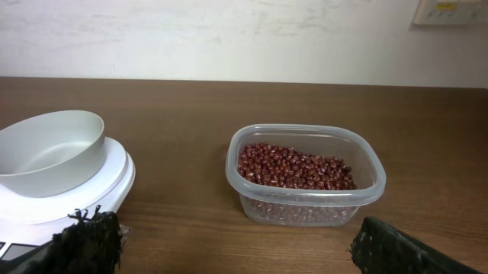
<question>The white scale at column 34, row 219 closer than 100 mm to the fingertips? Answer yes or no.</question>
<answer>No</answer>
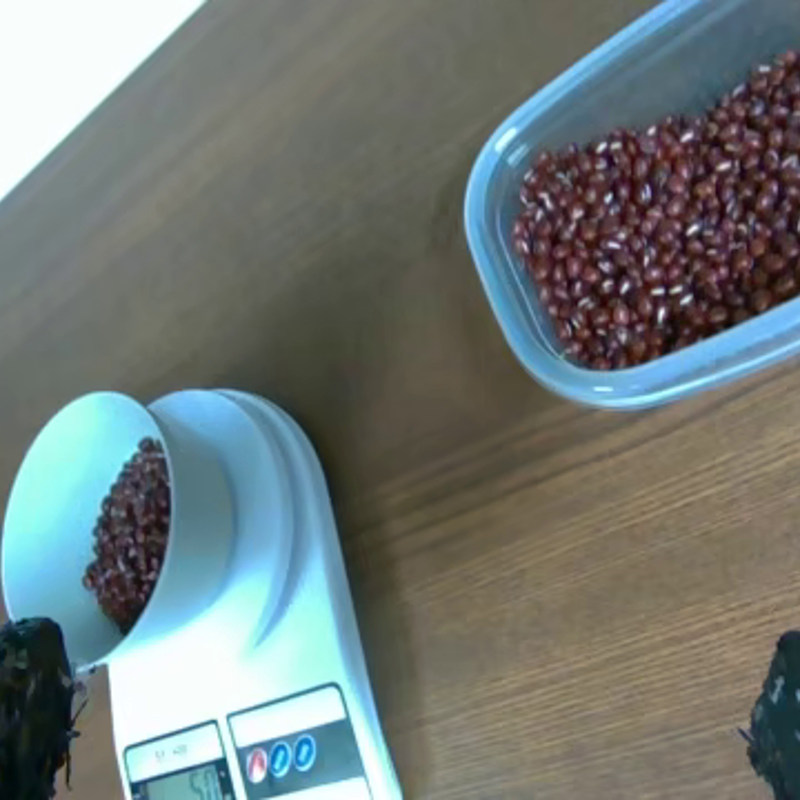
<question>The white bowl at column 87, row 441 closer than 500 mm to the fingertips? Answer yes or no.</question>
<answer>Yes</answer>
